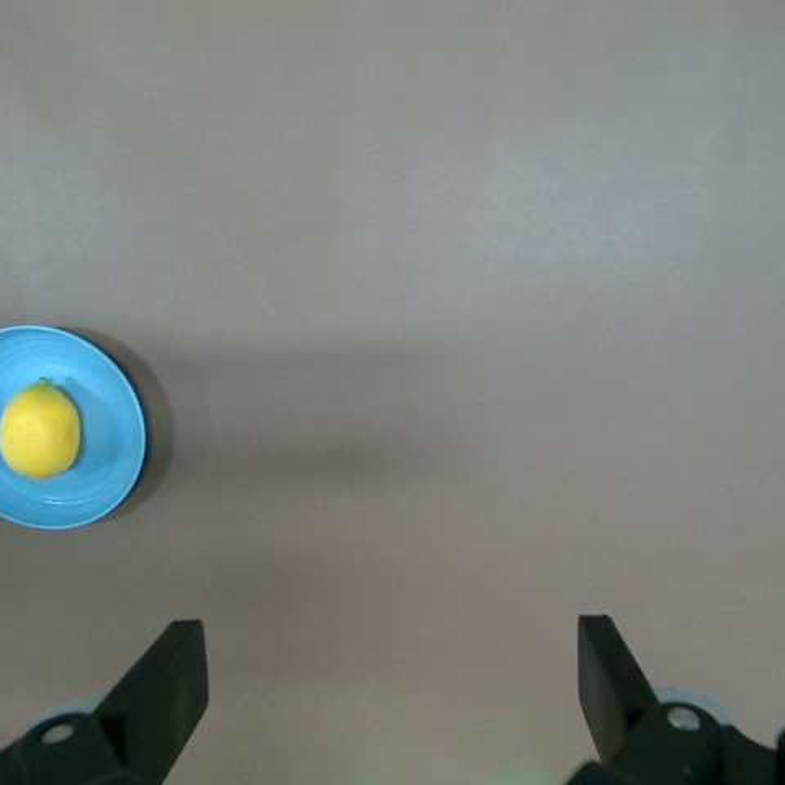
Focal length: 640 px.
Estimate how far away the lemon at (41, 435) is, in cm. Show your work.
Actual span ~ 7.6 cm
Edges: (9, 402), (71, 465)
Span in the image = sqrt((71 - 9)**2 + (465 - 402)**2) = 88 px
Distance from the camera = focal length * actual span / span in the image = 640 * 7.6 / 88 = 55.3 cm
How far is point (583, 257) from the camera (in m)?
0.57
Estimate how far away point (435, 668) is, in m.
0.66
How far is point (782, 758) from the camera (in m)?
0.10
